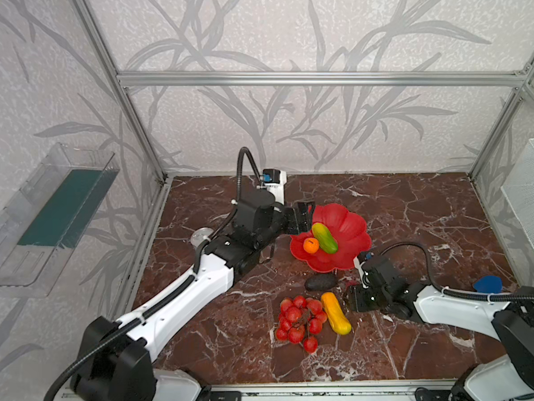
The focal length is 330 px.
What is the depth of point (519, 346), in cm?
45.1
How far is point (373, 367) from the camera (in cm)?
81.8
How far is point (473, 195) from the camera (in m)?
1.188
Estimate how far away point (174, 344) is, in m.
0.852
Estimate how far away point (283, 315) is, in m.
0.826
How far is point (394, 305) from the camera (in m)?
0.682
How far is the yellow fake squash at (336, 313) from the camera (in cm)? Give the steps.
Physical size ~ 12.2 cm
Opposite edges: (325, 292), (347, 334)
Size in pixels = sqrt((347 - 325)**2 + (334 - 292)**2) = 47 px
Depth = focal length * physical size / size in pixels = 330 * 12.2 / 47 = 85.7 cm
